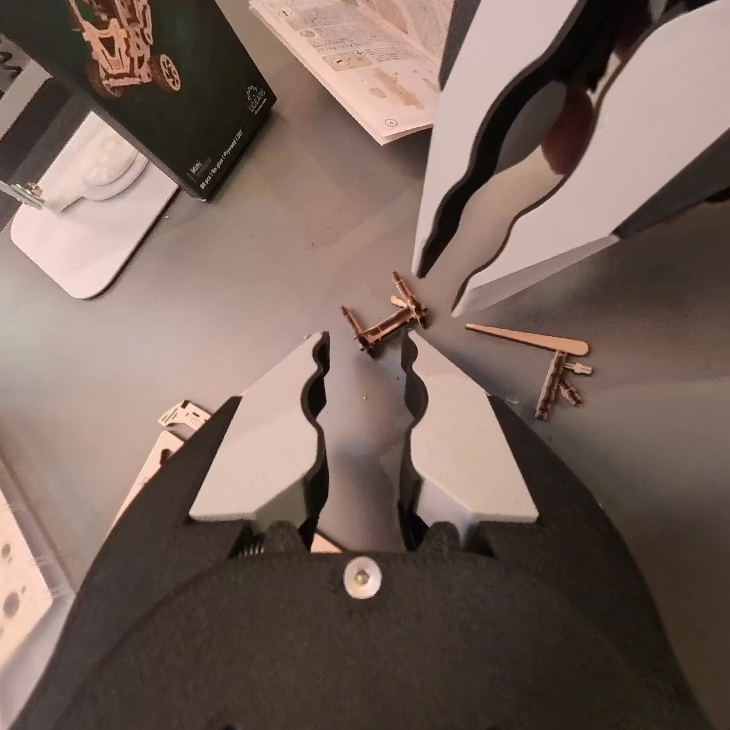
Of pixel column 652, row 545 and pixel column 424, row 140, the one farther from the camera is pixel column 424, row 140.
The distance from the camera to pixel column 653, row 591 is 12 centimeters.
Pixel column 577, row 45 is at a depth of 8 centimeters.
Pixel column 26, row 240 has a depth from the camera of 28 centimeters.
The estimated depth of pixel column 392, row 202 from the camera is 19 centimeters.
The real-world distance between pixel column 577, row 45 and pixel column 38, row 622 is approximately 34 centimeters.
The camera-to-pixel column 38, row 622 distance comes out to 17 centimeters.
